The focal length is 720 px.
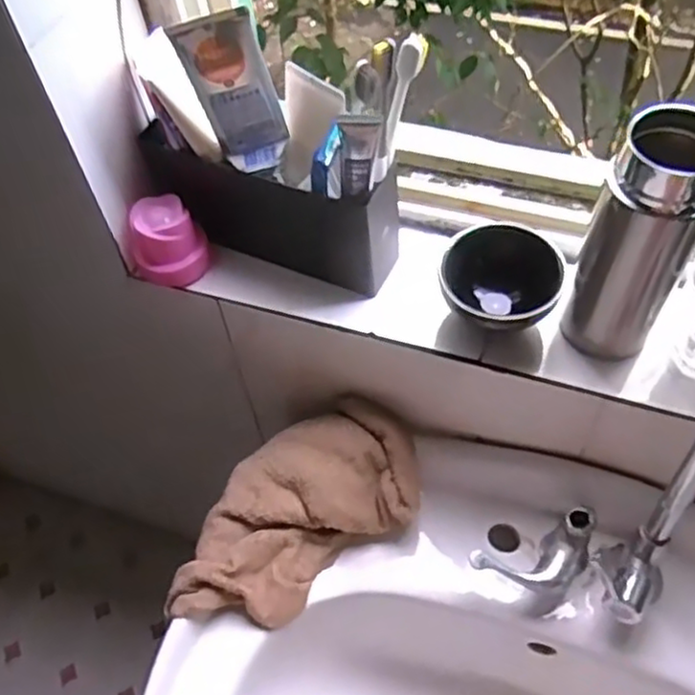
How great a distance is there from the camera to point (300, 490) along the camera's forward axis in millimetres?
579

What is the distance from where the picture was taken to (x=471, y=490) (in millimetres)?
618

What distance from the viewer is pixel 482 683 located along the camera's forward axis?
65.5cm

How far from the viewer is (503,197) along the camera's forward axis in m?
0.595

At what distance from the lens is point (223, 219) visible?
587mm

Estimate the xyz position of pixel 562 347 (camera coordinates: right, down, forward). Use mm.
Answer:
(158, 0, 529)

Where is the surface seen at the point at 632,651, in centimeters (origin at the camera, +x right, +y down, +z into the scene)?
(21.8, 23.2, 55.1)

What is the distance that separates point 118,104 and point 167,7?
7.6 centimetres

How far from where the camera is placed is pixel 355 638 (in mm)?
634

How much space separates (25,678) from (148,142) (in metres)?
0.938

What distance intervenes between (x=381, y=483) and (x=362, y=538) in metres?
0.051

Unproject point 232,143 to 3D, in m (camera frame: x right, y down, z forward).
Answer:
(-0.082, -0.146, 0.513)

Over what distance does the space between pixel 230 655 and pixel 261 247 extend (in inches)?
12.84

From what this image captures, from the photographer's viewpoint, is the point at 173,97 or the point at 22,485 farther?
the point at 22,485

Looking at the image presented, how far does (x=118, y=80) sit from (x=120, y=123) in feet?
0.099

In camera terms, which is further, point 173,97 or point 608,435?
point 608,435

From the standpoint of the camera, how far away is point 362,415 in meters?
0.605

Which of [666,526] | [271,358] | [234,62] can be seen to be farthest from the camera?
[271,358]

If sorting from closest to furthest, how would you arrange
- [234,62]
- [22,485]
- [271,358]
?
[234,62], [271,358], [22,485]

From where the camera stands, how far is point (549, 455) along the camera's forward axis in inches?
23.14

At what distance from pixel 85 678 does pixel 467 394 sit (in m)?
0.862

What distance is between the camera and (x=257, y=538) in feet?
1.882

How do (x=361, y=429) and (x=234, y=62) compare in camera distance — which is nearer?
(x=234, y=62)
